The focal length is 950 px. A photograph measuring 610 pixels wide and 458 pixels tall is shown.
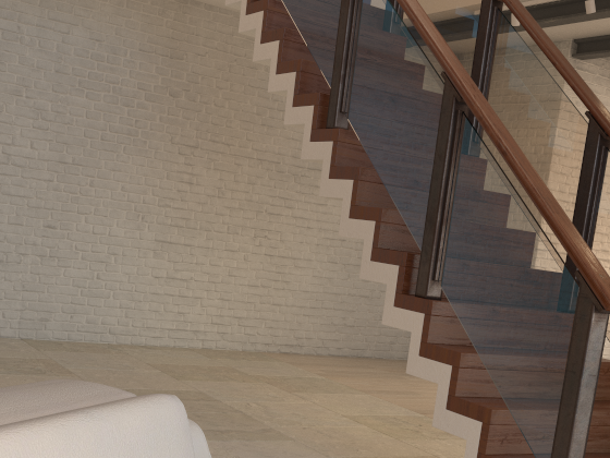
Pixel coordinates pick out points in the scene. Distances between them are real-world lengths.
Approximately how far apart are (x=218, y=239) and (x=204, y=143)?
2.67ft

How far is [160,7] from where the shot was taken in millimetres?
8236

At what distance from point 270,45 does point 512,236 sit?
98.0 inches

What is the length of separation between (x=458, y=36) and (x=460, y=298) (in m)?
2.27

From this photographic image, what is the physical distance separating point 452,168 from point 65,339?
4700 mm

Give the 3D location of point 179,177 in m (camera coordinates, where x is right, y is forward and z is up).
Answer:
(-1.05, 8.37, 0.41)

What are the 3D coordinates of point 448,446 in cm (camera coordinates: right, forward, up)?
(85, 550, -128)

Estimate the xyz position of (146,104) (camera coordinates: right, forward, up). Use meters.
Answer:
(-1.27, 8.21, 0.98)

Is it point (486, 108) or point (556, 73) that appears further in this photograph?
point (556, 73)

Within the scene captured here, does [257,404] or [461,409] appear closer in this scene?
[461,409]

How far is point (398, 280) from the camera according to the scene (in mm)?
4418

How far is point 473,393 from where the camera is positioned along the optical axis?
3.99m

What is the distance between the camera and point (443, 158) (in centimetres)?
424

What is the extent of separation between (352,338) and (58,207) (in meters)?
3.02

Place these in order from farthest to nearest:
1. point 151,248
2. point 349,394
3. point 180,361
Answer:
point 151,248
point 180,361
point 349,394

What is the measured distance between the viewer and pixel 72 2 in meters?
7.90

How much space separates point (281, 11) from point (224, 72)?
261cm

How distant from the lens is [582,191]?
4.70 m

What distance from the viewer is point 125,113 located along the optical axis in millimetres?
8133

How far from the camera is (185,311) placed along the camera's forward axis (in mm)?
8444

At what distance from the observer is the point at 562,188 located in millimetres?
4881

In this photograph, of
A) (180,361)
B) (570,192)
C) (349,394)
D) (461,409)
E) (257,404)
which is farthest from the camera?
(180,361)

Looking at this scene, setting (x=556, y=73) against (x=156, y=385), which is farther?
(x=556, y=73)
